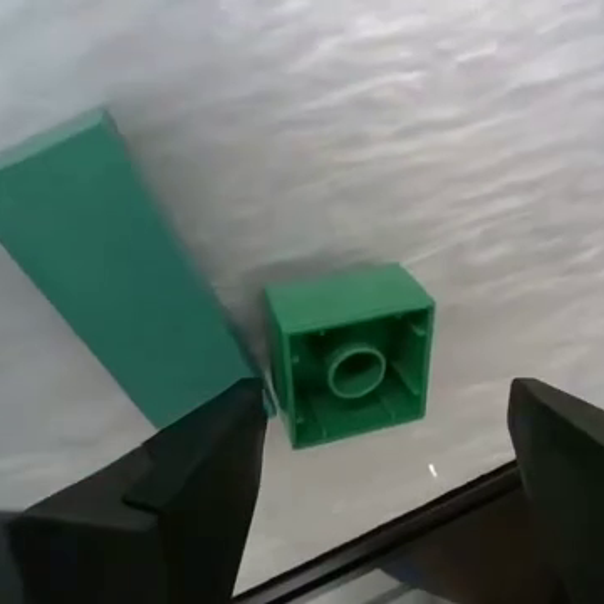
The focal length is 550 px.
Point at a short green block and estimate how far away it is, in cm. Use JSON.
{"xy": [349, 319], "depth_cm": 11.7}
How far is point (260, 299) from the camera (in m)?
0.14
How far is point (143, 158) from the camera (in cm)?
11.0
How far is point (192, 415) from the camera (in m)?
0.09
